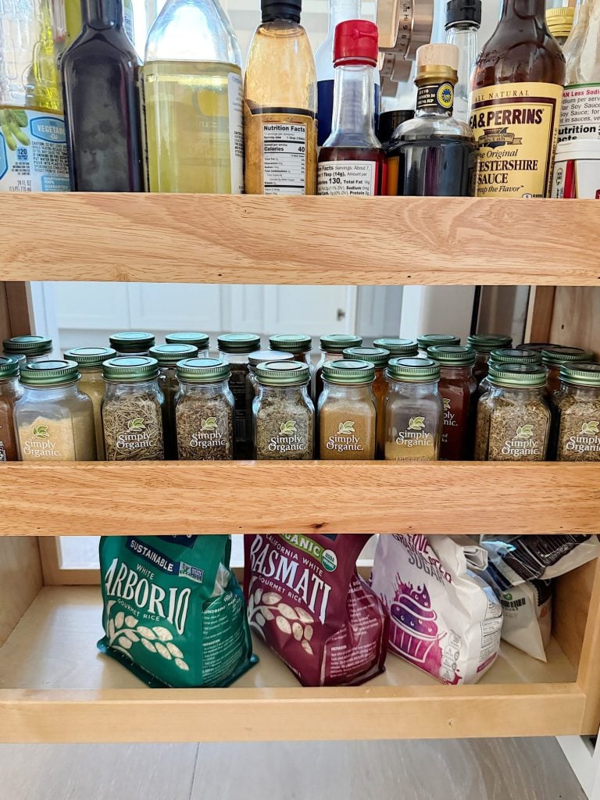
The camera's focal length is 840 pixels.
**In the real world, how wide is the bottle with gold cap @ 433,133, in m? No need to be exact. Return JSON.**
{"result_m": 0.06}

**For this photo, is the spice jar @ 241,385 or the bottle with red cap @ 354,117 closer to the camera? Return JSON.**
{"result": "bottle with red cap"}

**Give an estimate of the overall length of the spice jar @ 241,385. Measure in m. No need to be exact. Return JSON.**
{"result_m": 0.11}

